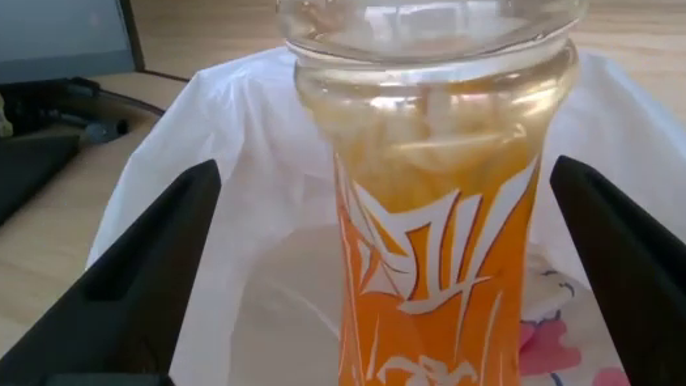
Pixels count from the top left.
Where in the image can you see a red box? red box not visible
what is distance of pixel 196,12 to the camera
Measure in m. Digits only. 0.388
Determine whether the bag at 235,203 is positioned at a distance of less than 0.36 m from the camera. yes
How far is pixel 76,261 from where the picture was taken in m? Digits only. 0.293
